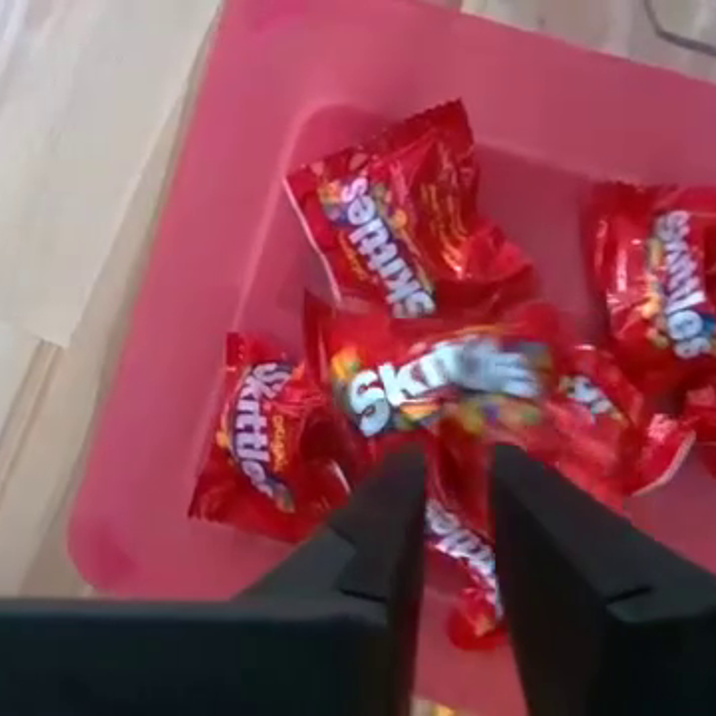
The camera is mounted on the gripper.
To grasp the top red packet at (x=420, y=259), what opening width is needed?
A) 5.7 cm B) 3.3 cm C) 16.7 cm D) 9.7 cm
A) 5.7 cm
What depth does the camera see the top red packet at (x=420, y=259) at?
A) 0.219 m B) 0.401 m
A) 0.219 m
